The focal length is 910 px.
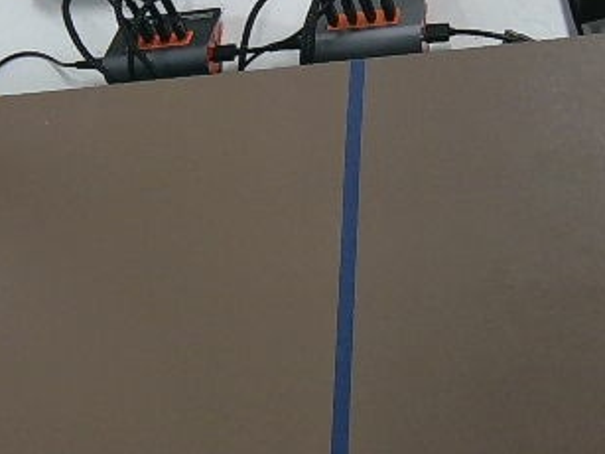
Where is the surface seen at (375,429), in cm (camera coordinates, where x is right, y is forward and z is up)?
(4.1, 51.6, -11.1)

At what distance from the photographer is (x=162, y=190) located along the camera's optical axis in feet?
1.99

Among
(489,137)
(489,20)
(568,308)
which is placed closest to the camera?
(568,308)

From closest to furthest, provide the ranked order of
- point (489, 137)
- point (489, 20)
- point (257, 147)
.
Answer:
point (489, 137)
point (257, 147)
point (489, 20)

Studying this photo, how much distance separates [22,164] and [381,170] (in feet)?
0.85

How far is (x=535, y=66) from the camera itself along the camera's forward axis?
1.805 feet

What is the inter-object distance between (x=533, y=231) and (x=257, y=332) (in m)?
0.17

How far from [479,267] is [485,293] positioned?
15 millimetres

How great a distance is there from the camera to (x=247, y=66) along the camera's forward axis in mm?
732

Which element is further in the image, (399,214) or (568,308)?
(399,214)

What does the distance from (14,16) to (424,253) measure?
1.640ft

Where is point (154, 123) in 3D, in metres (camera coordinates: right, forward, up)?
(-0.101, 0.623, 0.071)

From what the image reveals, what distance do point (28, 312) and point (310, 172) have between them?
20.7 centimetres

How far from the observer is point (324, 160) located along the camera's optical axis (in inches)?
22.64

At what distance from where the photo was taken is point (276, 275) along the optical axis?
562mm

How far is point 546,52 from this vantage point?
1.804 ft

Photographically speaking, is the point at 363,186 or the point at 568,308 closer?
the point at 568,308

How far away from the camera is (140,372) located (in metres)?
0.57

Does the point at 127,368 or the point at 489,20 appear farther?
the point at 489,20

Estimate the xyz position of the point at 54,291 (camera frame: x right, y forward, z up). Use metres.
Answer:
(-0.162, 0.607, -0.041)

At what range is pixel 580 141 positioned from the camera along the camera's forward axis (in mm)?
528

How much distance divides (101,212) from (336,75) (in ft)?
0.59

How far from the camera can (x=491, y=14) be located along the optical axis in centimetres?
68.3
